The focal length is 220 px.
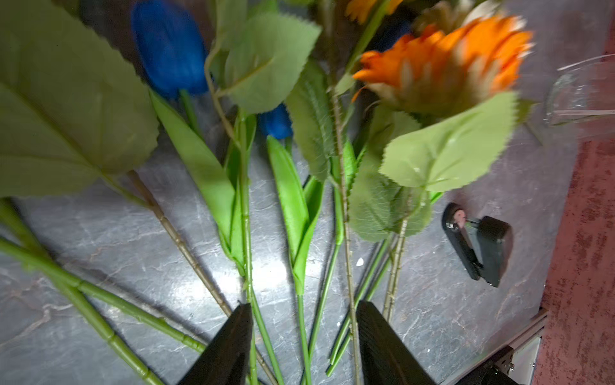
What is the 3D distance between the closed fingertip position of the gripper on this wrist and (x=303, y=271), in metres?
0.081

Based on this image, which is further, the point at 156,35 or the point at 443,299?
the point at 443,299

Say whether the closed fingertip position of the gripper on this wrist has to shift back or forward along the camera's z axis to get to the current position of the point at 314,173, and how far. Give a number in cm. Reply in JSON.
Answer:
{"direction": "forward", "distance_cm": 3.9}

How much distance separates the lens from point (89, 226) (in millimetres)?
120

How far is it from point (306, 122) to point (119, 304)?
0.151m

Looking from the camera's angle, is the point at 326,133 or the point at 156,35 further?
the point at 326,133

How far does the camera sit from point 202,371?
6.1cm

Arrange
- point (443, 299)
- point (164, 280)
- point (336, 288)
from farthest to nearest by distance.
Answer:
1. point (443, 299)
2. point (336, 288)
3. point (164, 280)

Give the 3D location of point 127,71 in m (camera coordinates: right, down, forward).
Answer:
(-0.073, -0.046, 0.089)

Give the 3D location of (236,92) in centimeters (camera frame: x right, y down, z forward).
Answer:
(-3.4, -4.6, 10.7)

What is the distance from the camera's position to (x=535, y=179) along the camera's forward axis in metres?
0.393

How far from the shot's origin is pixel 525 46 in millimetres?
111

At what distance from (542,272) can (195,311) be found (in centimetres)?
72.3

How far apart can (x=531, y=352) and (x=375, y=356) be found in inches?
31.23

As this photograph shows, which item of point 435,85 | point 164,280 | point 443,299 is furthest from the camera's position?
point 443,299

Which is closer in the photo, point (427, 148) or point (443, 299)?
point (427, 148)

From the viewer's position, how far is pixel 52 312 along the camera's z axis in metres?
0.119

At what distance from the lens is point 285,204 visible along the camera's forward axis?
0.513 ft

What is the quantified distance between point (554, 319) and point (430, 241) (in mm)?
607

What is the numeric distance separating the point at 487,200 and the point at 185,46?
0.405 meters

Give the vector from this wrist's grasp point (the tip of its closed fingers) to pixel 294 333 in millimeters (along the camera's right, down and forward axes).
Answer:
(-10, 72, 104)

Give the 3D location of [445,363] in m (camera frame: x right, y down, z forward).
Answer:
(0.228, 0.262, 0.349)

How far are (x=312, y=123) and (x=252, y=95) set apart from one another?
43 mm

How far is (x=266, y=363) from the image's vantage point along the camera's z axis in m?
0.188

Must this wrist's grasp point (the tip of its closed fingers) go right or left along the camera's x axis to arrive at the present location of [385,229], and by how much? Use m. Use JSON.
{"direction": "right", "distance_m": 0.069}

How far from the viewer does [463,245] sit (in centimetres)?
29.5

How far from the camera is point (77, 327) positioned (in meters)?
0.125
